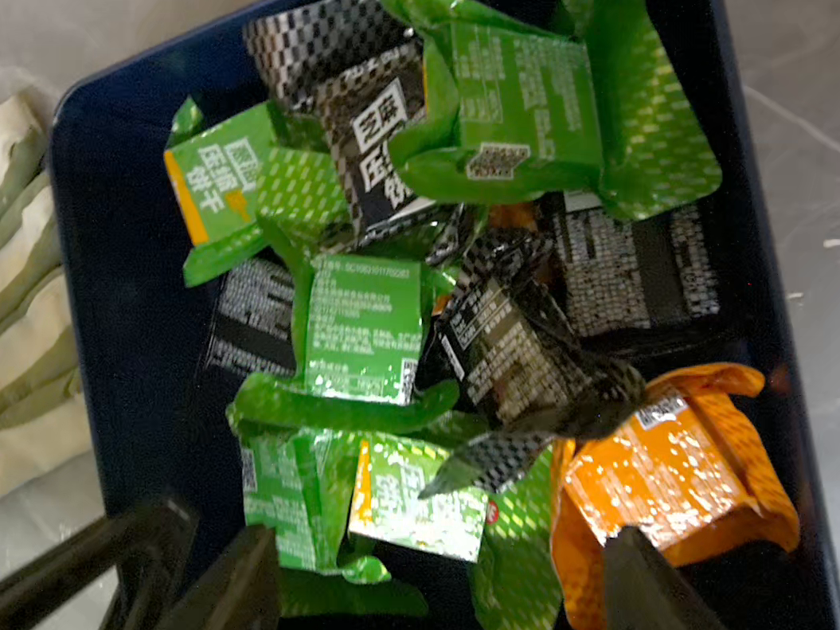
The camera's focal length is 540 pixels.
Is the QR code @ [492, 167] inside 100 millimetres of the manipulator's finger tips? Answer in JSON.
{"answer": true}
